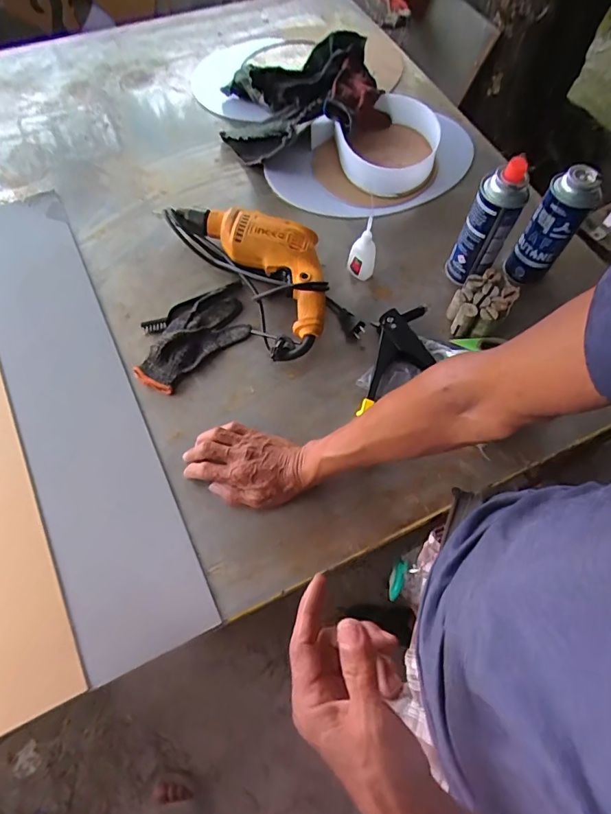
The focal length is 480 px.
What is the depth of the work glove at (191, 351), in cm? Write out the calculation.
Endpoints: (138, 380), (242, 303)
Physical size: about 18.7 cm
Apparent size = sqrt((242 - 138)^2 + (380 - 303)^2) = 129 px
Distance = focal length * physical size / apparent size = 480 * 18.7 / 129 = 69.6 cm
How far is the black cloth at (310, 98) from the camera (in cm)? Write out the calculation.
Endpoints: (219, 135), (375, 80)
Physical size: about 30.5 cm
Apparent size = sqrt((375 - 219)^2 + (135 - 80)^2) = 165 px
Distance = focal length * physical size / apparent size = 480 * 30.5 / 165 = 88.7 cm
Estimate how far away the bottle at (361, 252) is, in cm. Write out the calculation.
Endpoints: (370, 215), (359, 280)
Physical size: about 10.3 cm
Apparent size = sqrt((370 - 359)^2 + (280 - 215)^2) = 66 px
Distance = focal length * physical size / apparent size = 480 * 10.3 / 66 = 74.9 cm
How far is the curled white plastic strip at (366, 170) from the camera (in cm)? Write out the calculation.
Endpoints: (310, 141), (440, 141)
Physical size: about 23.5 cm
Apparent size = 440 - 310 = 130 px
Distance = focal length * physical size / apparent size = 480 * 23.5 / 130 = 86.8 cm
